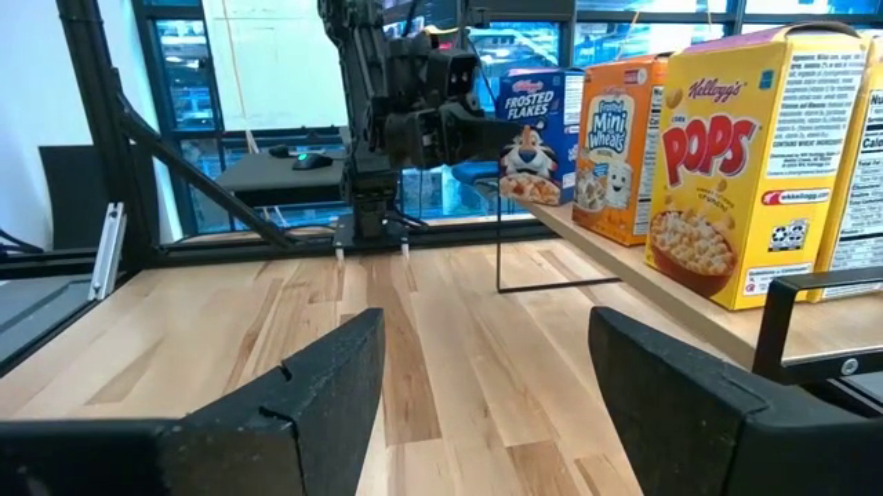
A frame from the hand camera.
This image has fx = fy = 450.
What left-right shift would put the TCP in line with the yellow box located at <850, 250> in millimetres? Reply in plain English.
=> Looks like 168mm right.
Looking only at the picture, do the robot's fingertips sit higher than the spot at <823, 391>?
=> Yep.
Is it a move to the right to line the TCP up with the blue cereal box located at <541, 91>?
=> yep
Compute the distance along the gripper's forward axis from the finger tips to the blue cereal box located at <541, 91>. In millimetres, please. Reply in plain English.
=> Approximately 348mm.
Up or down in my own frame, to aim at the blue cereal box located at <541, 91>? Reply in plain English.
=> I'd say up.
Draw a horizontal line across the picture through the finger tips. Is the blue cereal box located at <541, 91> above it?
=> Yep.
